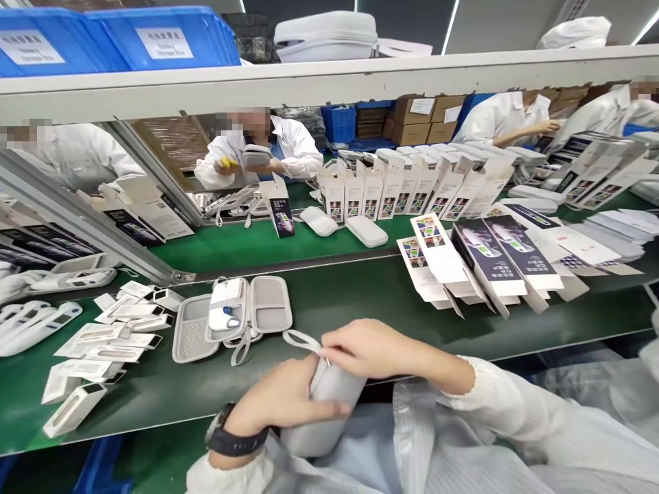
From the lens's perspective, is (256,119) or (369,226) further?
(256,119)

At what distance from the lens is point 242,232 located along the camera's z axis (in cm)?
80.5

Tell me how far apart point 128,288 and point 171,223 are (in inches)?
12.47

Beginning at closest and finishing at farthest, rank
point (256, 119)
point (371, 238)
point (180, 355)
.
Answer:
1. point (180, 355)
2. point (371, 238)
3. point (256, 119)

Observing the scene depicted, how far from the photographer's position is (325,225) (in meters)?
0.68

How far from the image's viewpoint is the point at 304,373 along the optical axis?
0.31 meters

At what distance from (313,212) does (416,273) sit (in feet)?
1.40

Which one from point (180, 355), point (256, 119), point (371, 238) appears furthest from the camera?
point (256, 119)

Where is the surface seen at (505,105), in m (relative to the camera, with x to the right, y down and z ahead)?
(0.772, -0.825, 0.914)

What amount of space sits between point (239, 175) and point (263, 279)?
0.77 m

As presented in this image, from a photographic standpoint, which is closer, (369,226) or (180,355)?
(180,355)

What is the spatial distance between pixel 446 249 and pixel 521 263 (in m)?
0.13

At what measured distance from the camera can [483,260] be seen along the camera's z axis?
39.1cm

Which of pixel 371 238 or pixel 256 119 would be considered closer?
pixel 371 238

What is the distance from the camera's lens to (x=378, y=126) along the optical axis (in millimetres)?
2897

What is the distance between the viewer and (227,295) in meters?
0.47

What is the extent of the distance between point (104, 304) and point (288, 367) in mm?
509

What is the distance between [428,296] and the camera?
42.9 centimetres

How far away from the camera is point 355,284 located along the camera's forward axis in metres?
0.57

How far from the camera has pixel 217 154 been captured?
84.8 cm

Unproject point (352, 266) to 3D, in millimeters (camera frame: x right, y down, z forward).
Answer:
(63, 69, 586)

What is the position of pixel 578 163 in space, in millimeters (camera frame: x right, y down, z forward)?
(889, -393, 734)

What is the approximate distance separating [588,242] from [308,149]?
94.1cm
